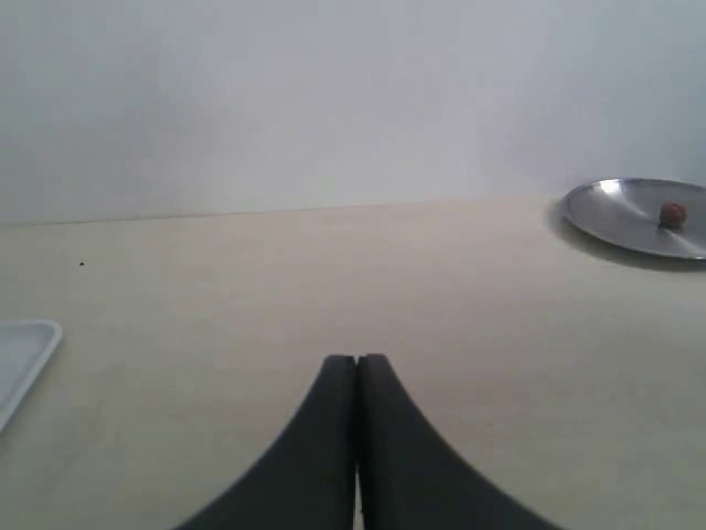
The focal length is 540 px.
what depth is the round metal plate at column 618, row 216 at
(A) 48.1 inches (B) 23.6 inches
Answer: B
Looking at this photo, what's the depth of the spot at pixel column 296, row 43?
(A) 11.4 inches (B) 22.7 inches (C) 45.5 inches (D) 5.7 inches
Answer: B
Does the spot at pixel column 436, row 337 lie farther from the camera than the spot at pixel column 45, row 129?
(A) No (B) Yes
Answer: A
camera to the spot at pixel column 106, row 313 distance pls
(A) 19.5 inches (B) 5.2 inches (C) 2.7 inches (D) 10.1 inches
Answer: A
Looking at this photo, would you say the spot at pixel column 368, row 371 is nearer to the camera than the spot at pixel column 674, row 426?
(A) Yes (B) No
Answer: A
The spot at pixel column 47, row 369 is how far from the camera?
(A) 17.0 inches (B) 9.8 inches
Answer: A
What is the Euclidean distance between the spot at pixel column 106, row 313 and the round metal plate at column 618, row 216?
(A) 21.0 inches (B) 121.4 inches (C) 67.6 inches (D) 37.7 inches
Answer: A
